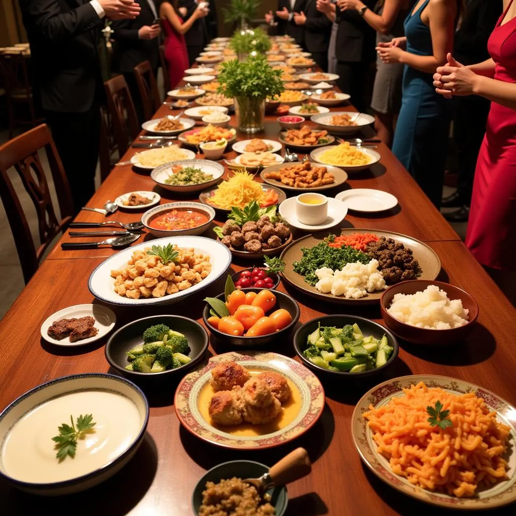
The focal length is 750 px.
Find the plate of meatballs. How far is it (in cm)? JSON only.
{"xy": [249, 400], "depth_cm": 129.9}
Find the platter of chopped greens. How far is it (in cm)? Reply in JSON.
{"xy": [359, 252], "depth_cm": 174.1}
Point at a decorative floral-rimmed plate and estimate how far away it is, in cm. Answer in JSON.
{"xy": [253, 364], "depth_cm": 143.7}
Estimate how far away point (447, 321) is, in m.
1.503
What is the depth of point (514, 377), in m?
1.431
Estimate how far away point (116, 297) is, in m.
1.636
